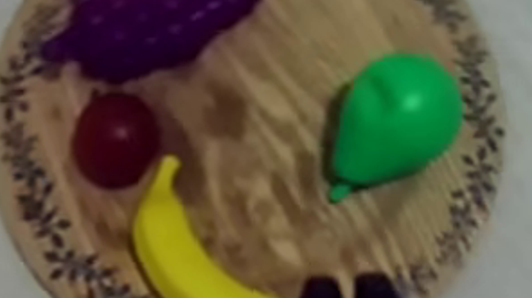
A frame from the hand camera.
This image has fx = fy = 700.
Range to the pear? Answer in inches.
15.2 inches or so.

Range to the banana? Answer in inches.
14.1 inches or so.

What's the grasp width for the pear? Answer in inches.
It's about 3.1 inches across.

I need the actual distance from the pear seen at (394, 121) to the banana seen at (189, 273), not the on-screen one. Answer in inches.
About 5.5 inches apart.

